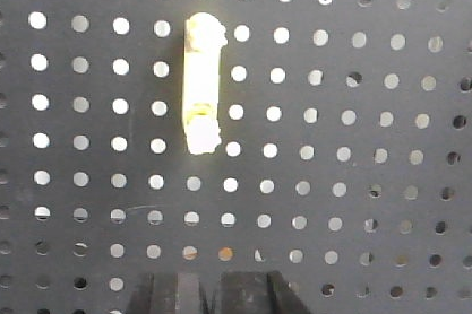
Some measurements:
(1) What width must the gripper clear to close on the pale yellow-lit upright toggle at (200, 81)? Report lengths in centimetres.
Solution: 1.3
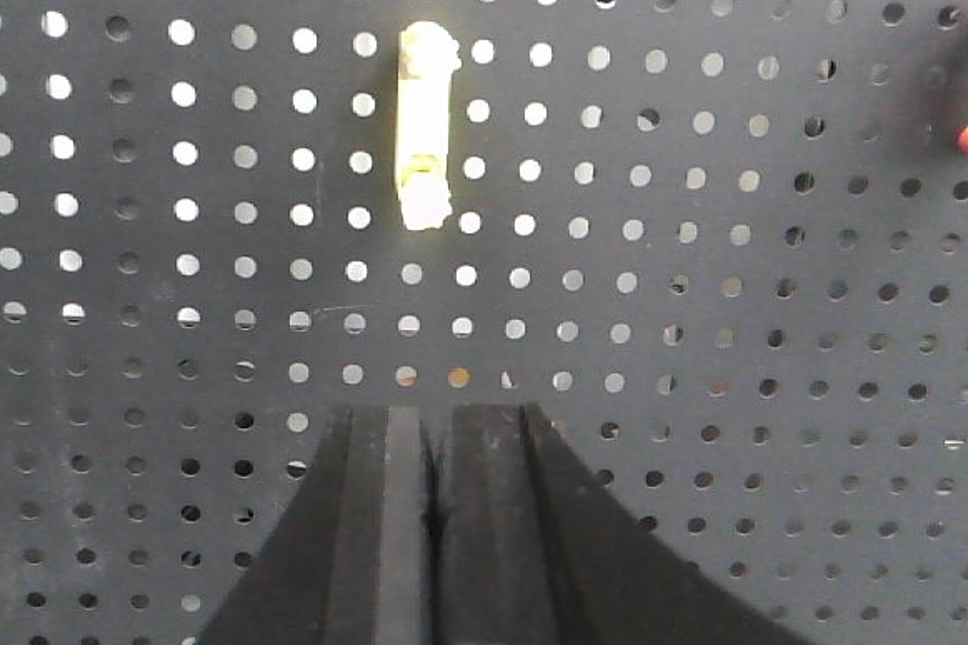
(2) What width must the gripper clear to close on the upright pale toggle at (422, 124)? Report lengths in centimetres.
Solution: 1.4
